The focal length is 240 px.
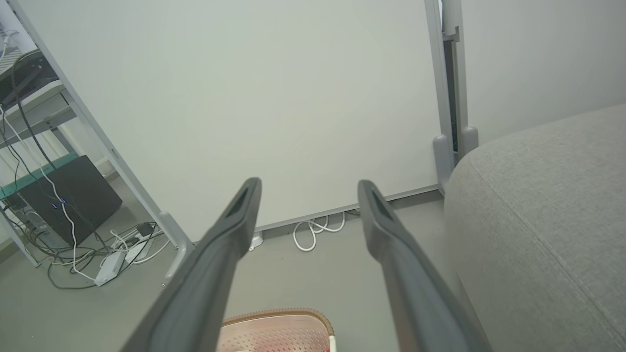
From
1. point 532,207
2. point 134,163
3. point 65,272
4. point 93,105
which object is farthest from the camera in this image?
point 65,272

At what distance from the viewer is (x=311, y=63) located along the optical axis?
0.597 m

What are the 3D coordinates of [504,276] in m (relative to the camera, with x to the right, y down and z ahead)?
(0.217, 0.114, 0.267)

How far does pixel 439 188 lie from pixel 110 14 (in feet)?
3.328

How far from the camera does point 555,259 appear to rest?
21.5 centimetres

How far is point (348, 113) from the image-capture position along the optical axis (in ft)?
2.150

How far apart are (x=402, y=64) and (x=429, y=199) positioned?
45.6 cm

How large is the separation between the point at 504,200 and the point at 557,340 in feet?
0.505

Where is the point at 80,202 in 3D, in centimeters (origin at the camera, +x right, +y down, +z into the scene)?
(-158.9, 17.8, 157.7)

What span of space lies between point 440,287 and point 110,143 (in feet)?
3.162

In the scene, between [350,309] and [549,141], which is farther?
[350,309]

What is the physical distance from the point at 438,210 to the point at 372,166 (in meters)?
0.257

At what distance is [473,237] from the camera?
13.25 inches

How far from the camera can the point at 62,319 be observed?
92.5 centimetres

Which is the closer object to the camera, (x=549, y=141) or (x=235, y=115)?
(x=549, y=141)

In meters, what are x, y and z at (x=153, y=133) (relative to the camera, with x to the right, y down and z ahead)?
(-0.479, -0.128, 0.714)

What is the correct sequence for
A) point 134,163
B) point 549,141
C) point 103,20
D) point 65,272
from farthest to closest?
point 65,272
point 134,163
point 103,20
point 549,141

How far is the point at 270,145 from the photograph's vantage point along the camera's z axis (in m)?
0.713

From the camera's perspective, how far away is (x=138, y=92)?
0.654m

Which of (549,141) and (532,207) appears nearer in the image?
(532,207)

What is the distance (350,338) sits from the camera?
535 millimetres

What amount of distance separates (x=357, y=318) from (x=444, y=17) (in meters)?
0.727

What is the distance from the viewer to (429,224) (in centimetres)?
72.9
